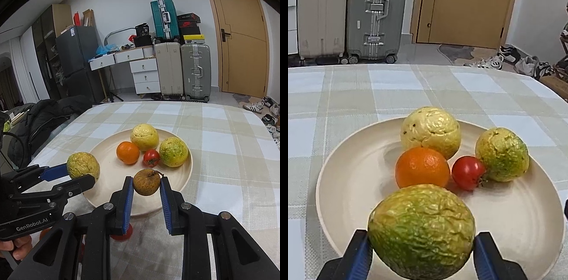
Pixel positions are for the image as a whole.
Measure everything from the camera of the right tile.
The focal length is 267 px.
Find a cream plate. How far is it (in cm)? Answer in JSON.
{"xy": [520, 217], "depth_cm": 21.6}
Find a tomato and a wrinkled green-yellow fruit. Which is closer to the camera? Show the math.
Tomato: pixel (468, 173), depth: about 21.6 cm
Wrinkled green-yellow fruit: pixel (421, 232), depth: about 10.2 cm
Compare the depths: 10.2 < 21.6
Closer: wrinkled green-yellow fruit
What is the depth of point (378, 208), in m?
0.11
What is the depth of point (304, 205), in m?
0.20
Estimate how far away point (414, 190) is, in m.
0.12
